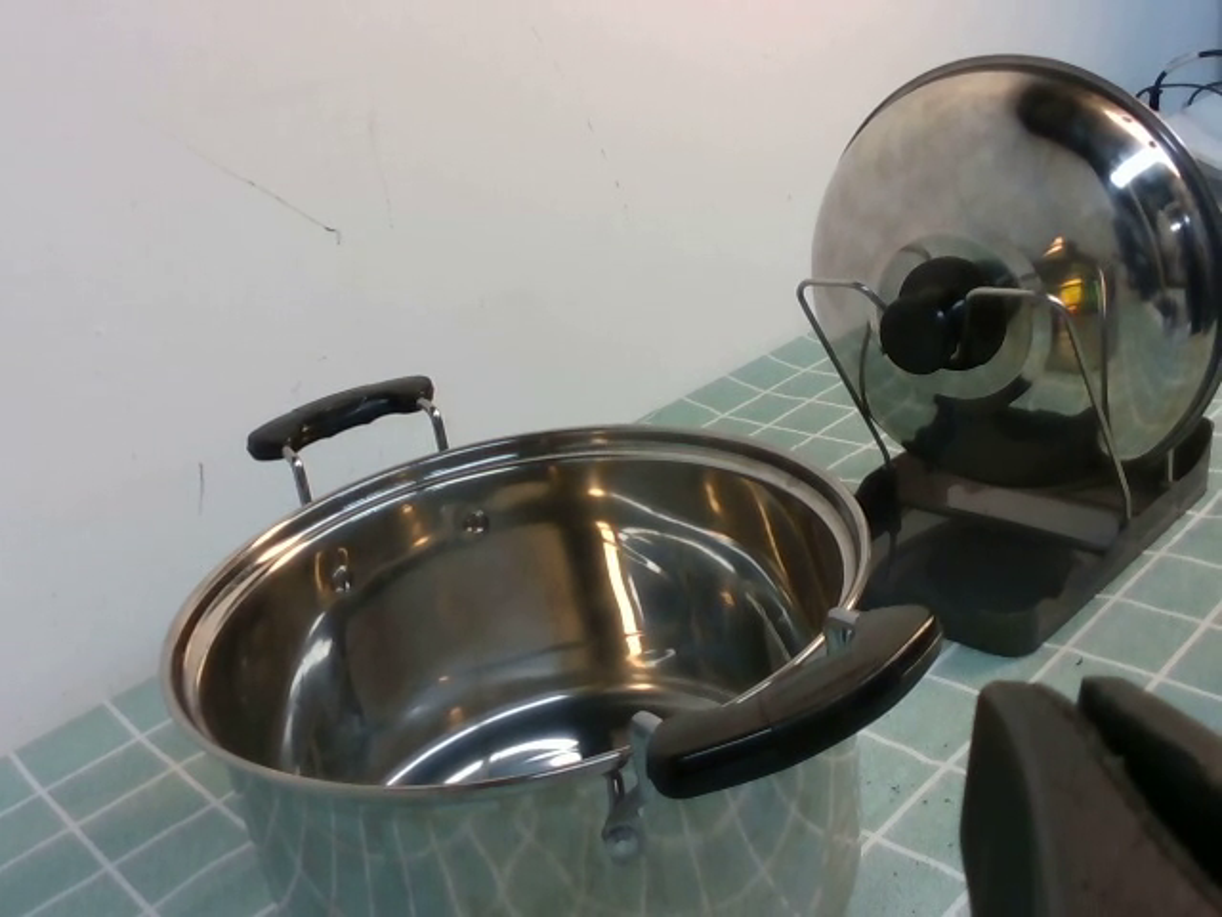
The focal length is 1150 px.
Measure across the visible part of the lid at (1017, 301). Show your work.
Real span ≈ 21.2 cm
Opposite edges: (1017, 58), (1017, 484)
Apparent span = 484 − 58 = 426 px
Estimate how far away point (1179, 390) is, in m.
0.54
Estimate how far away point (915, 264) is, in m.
0.56
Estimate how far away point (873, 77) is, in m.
0.93
